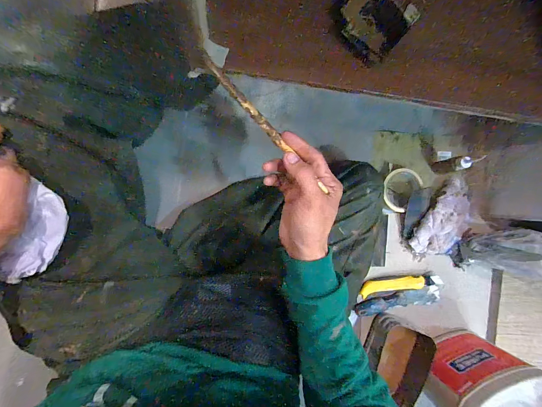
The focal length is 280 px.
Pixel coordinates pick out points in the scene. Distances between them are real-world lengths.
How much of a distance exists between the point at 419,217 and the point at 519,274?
273mm

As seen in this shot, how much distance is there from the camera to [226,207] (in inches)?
21.35

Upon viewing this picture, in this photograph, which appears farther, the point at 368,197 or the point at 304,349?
the point at 368,197

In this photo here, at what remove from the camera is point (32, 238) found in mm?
246

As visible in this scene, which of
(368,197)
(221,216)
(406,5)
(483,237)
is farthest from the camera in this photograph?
(483,237)

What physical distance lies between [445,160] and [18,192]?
0.71m

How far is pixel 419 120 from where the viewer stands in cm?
60.6

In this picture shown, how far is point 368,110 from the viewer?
59.1 centimetres

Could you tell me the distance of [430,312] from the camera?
61.7cm

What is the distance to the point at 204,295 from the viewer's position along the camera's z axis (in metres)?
0.41

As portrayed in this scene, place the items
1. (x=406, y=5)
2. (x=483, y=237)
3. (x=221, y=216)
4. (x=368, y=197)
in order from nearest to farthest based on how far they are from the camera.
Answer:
(x=406, y=5), (x=368, y=197), (x=221, y=216), (x=483, y=237)

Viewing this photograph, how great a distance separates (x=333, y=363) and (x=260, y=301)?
0.416ft

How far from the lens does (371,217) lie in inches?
18.95

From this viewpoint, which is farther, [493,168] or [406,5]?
[493,168]

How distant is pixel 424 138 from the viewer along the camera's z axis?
2.028 ft

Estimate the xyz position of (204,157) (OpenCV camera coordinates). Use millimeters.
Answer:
(-137, -95, 587)

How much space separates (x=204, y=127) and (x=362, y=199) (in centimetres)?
33.8

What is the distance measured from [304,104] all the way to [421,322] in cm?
55.6

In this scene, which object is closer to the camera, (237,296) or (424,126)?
(237,296)

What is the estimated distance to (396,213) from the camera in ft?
1.98

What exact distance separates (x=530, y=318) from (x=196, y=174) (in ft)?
2.96

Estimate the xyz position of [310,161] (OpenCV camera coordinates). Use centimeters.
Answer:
(4.5, -4.6, 31.2)

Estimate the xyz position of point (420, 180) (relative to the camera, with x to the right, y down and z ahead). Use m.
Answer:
(0.334, -0.051, 0.609)
